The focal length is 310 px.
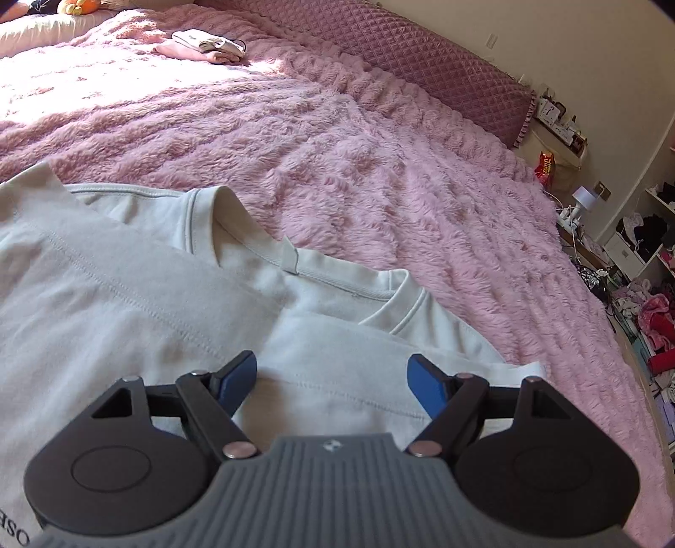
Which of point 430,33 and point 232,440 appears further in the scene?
point 430,33

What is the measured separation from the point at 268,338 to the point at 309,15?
175.9cm

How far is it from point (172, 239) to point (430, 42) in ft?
5.537

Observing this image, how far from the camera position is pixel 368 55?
127.0cm

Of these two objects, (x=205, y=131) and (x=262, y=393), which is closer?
(x=262, y=393)

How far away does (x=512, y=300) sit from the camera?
13.35 inches

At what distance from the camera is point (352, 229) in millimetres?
307

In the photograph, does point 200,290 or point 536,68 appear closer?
point 200,290

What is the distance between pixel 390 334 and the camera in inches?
8.13

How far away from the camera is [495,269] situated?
0.389 m

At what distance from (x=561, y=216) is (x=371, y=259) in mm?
1239

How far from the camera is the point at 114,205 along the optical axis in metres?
0.198

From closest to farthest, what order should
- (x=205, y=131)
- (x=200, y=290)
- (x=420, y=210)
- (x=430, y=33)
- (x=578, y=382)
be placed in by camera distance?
(x=200, y=290) < (x=578, y=382) < (x=205, y=131) < (x=420, y=210) < (x=430, y=33)

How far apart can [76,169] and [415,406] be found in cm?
34.4

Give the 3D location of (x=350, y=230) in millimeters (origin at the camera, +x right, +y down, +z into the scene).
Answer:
(17, -52, 304)

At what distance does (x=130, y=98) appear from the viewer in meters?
0.368

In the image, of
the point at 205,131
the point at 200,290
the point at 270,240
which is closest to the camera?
the point at 200,290

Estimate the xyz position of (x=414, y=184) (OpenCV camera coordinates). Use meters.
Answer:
(0.137, -0.168, 0.502)

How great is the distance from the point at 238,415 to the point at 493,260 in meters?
0.396

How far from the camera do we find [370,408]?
0.165 meters

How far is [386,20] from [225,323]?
1.742 meters

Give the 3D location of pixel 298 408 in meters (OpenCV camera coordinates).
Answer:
(-0.017, 0.063, 0.151)

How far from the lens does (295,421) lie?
0.475ft
